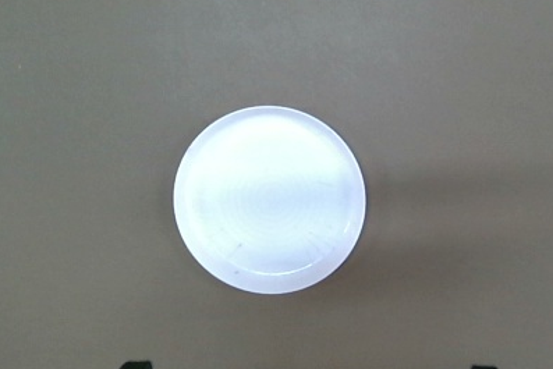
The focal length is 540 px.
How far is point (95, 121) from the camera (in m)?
0.522
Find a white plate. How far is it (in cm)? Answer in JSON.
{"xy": [269, 180], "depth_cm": 53.5}
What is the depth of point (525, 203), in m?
0.546
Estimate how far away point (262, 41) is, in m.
0.517
